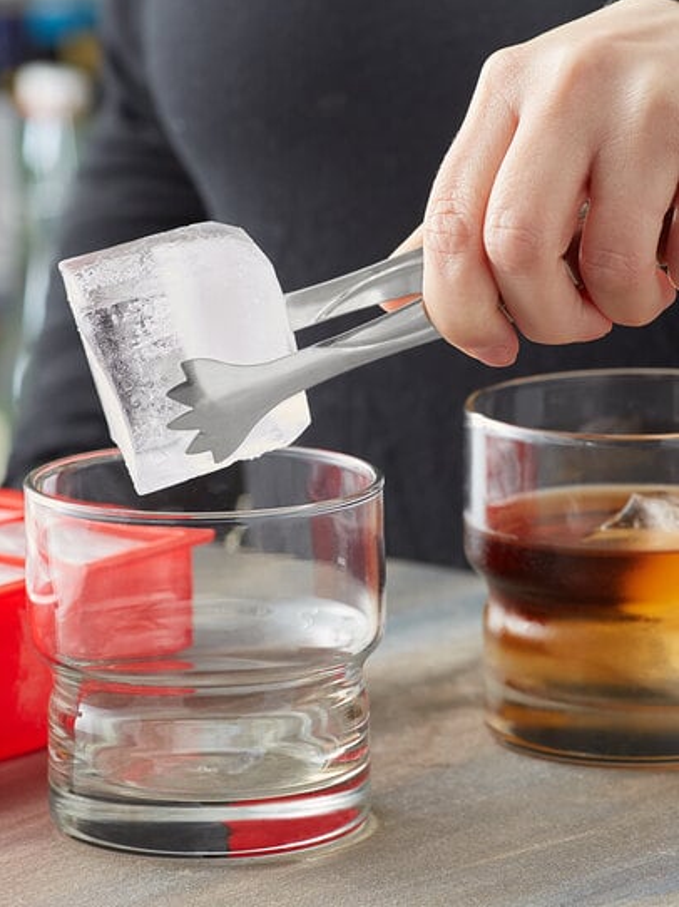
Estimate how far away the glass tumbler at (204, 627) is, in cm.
87.6
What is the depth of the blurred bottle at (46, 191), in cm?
195.0
